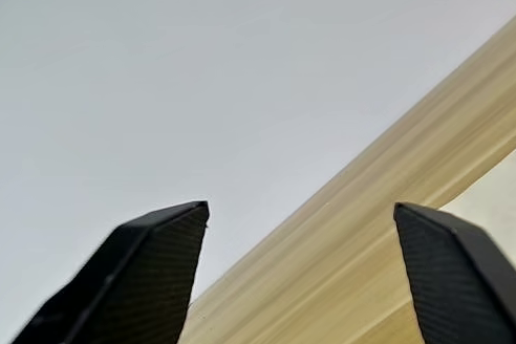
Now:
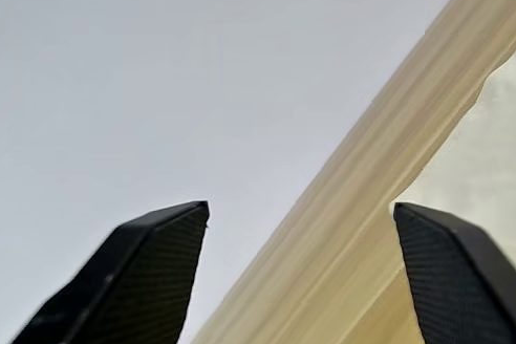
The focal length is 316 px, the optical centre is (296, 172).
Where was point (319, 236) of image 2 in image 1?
[341, 236]
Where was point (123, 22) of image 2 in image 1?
out of view
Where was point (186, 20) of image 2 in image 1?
out of view
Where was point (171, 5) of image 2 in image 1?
out of view
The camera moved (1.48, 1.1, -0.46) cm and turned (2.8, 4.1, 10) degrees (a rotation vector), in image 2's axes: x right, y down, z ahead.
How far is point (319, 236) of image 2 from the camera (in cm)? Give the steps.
Same point in image 1: (341, 236)
Lens distortion: small
Corrected for the turn = (341, 236) rotated by (-2.8, -4.1, -10) degrees = (330, 245)
Disparity in x = 330 - 319 = 11 px
Pixels from centre = 330 - 296 = 34 px
Depth = (focal length * move right - pixels from centre * move ahead) / disparity = (316 * 1.48 - 34 * (-0.46)) / 11 = (467.68 - (-15.64)) / 11 = 483.32 / 11 = 43.9 cm
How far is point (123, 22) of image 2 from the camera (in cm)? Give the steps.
Same point in image 1: out of view, so can't triangulate
Depth by eye ≈ 53.5 cm
